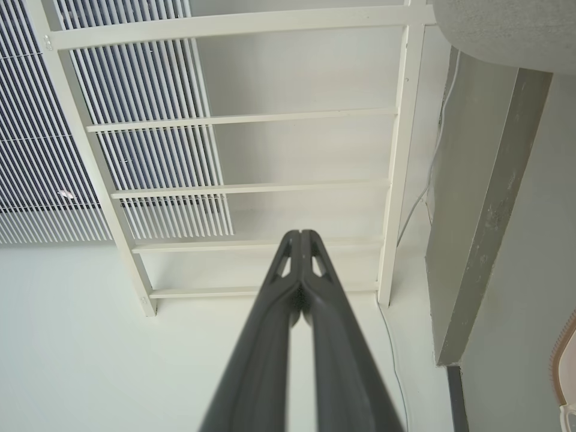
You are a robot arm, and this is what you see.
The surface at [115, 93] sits 0.759 m from the camera.
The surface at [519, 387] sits 0.667 m from the camera.
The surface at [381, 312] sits 1.010 m from the camera.
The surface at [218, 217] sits 0.962 m from the camera.
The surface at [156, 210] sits 0.949 m from the camera.
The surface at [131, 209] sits 0.946 m from the camera.
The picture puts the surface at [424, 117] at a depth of 0.909 m.
